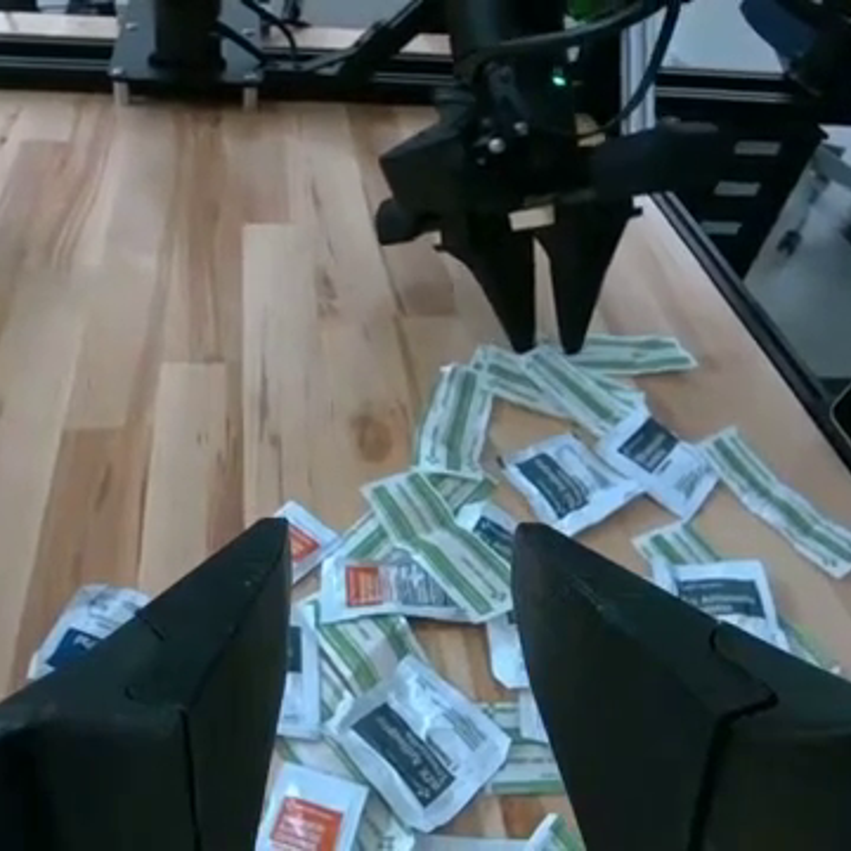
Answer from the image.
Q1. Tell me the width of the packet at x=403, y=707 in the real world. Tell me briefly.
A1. Looks like 4.7 cm.

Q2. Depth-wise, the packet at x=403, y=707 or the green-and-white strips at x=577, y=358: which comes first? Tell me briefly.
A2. The nearer one is the packet.

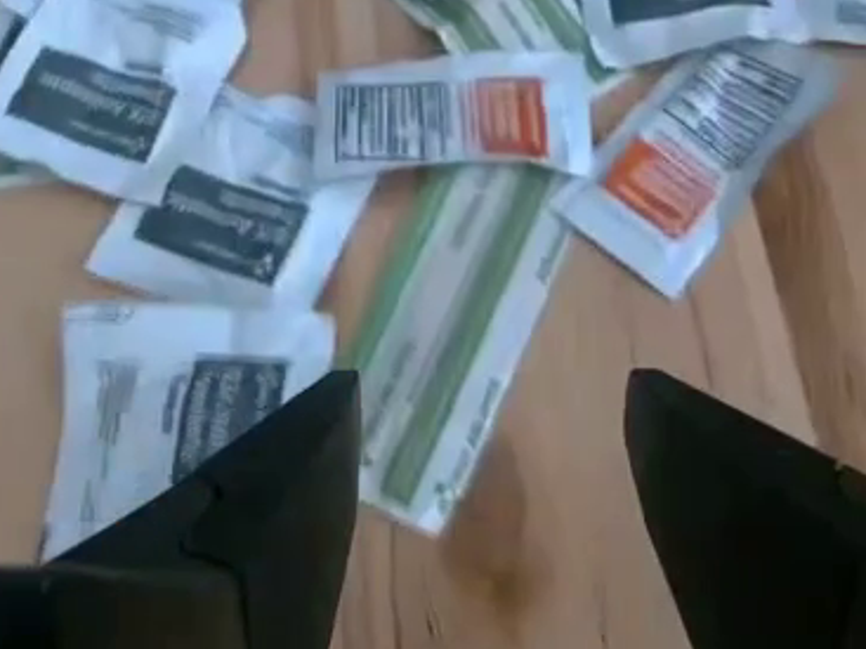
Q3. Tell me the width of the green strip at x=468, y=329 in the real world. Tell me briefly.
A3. Looks like 3.3 cm.

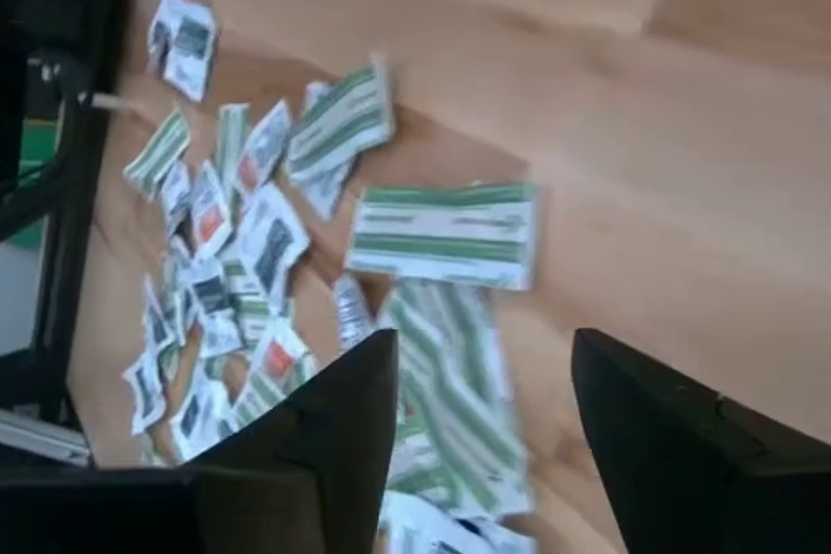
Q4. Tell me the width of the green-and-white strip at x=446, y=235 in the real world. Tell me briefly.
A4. Looks like 3.4 cm.

